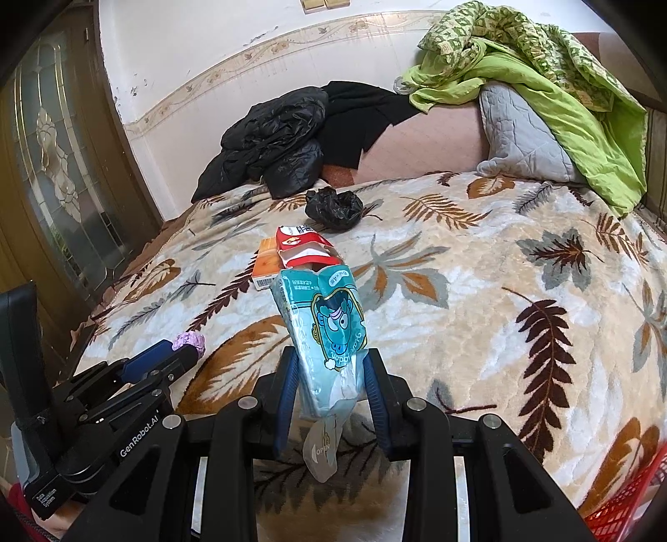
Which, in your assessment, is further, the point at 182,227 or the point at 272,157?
the point at 182,227

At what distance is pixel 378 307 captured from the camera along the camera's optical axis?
0.253 m

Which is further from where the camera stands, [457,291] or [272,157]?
[272,157]

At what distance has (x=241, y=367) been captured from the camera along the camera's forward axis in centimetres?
22.8

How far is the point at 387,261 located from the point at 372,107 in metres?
0.546

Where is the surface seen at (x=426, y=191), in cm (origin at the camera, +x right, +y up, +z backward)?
(19.6, 19.3, -46.3)

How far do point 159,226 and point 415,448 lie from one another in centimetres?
133.7

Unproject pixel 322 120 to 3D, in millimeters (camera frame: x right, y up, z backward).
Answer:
(-19, 455, -590)

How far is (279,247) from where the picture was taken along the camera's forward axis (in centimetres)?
32.3

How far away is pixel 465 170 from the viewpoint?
1.867 ft

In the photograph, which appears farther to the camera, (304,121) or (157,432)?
(304,121)

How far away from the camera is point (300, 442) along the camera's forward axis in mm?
157

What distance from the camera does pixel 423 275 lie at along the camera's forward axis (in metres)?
0.273

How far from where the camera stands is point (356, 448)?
14.8 centimetres

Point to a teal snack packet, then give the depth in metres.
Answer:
(325, 329), 0.113 metres

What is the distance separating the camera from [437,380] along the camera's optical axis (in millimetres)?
170

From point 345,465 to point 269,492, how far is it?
5.9cm
